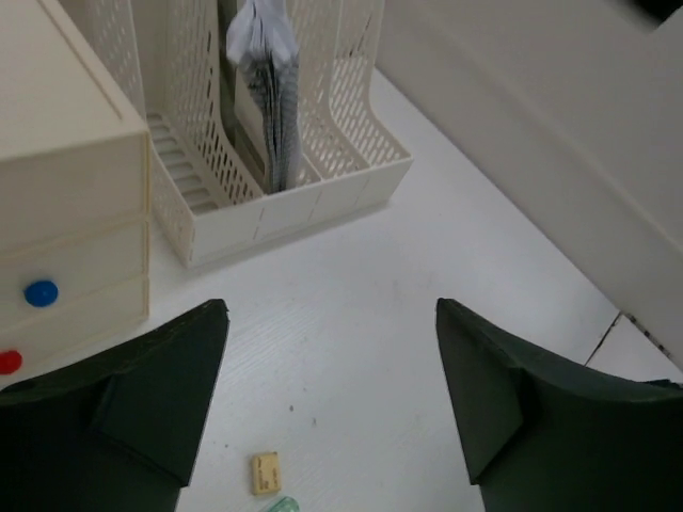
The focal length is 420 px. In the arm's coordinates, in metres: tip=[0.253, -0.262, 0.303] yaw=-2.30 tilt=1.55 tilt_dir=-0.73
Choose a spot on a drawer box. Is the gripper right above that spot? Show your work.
Drawer box: at (77, 324)
Going straight down, the gripper lands at: (223, 472)
Error right in the image: about -0.144 m
Error up in the image: about 0.094 m
Image right, in the arm's axes = (cos(yaw), sin(yaw)) = (cos(-2.30), sin(-2.30)) = (-0.666, -0.746)
Image up, in the arm's axes = (-sin(yaw), cos(yaw)) = (0.746, -0.666)
Move = error right * image right + error up * image up = -0.144 * (-0.666, -0.746) + 0.094 * (0.746, -0.666) = (0.166, 0.045) m
Target = tip + move = (0.253, -0.262) + (0.166, 0.045) = (0.419, -0.217) m
Length of the move = sqrt(0.166^2 + 0.045^2) = 0.172 m
Lined up (within 0.02 m)? 0.172 >= 0.02, so no
